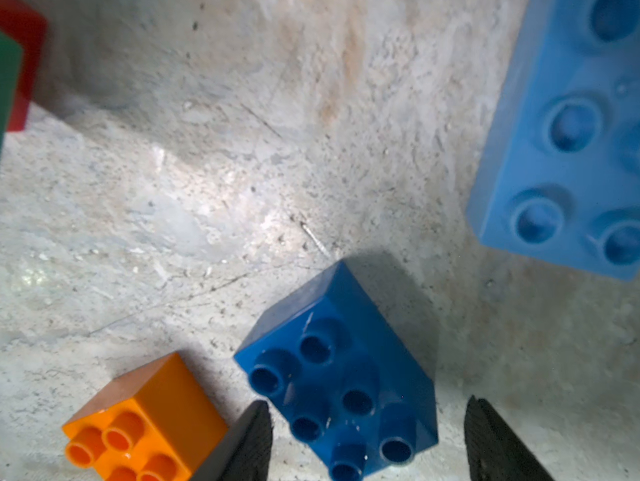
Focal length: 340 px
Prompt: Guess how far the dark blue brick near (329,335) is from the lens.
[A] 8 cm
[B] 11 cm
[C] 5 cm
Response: A

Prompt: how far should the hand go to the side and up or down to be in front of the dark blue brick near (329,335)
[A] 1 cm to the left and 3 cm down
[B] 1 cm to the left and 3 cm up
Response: B

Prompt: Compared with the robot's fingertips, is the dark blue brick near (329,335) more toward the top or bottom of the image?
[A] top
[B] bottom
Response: A

